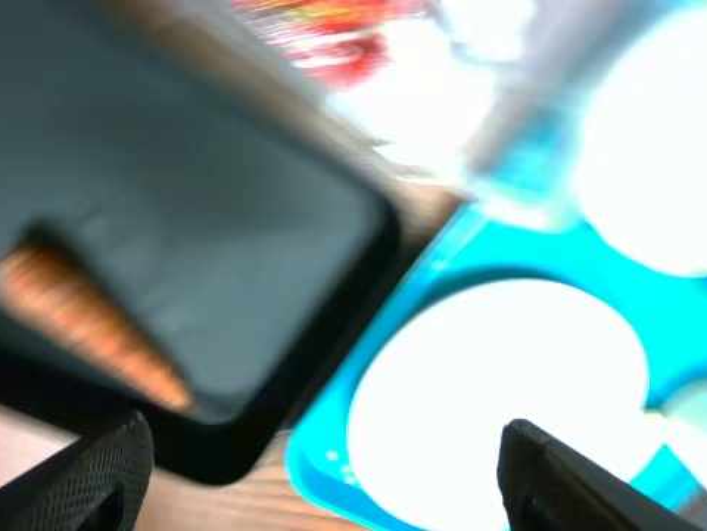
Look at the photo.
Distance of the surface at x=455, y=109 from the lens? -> About 243 mm
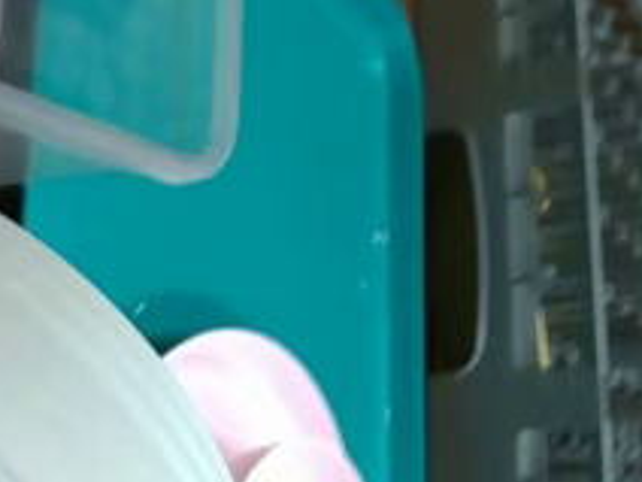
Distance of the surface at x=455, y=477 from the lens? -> About 573 mm
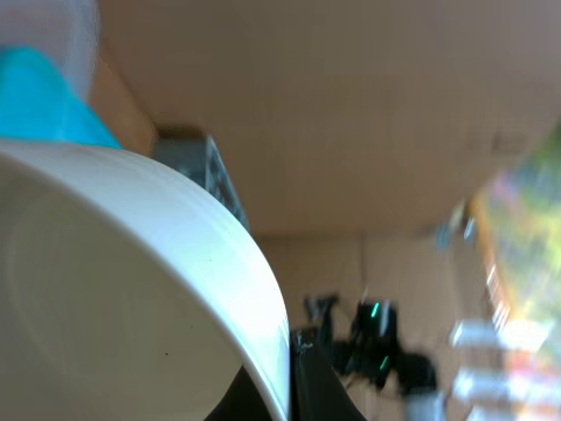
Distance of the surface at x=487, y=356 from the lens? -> About 1185 mm
